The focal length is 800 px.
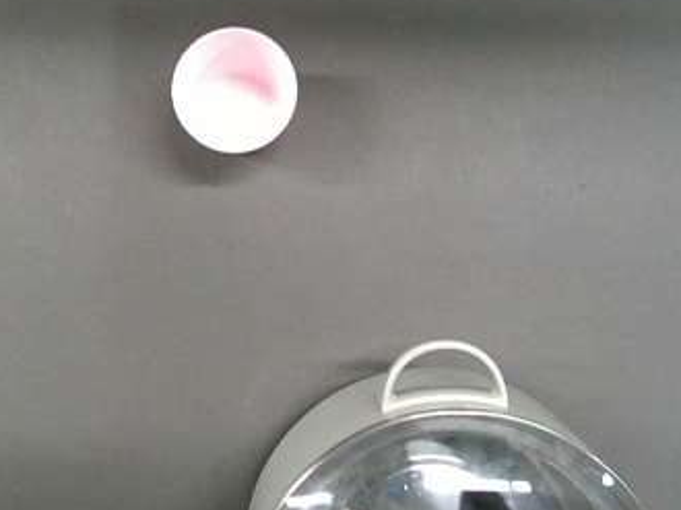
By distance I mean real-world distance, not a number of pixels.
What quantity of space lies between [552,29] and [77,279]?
1.257 ft

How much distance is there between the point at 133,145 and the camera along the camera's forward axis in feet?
1.84

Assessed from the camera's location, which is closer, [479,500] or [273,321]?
[479,500]

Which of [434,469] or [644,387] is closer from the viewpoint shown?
[434,469]

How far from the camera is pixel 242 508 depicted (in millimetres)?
572

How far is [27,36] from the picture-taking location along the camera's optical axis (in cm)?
55.3

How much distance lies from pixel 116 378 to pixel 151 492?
8.6 centimetres

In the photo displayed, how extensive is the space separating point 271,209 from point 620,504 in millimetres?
287

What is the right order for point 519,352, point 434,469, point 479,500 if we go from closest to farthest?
1. point 479,500
2. point 434,469
3. point 519,352

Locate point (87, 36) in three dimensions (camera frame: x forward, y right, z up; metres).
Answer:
(0.557, -0.182, 0.158)

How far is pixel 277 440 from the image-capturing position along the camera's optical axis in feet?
1.88

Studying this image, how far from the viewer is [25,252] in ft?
1.82

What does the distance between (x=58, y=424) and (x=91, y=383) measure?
0.04 metres

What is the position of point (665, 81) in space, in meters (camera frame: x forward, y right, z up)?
(0.587, 0.229, 0.124)

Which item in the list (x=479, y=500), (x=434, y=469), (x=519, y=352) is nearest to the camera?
(x=479, y=500)

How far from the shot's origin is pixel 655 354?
1.939 ft

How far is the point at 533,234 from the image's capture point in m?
0.58

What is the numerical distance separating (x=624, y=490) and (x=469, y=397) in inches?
3.72

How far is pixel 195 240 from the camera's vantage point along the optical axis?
22.27 inches

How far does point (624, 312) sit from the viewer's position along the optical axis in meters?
0.59

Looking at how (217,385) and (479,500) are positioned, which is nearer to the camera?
(479,500)

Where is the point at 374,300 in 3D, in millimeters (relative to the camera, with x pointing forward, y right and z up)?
(576, 23, -32)

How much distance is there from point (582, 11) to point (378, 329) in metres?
0.27
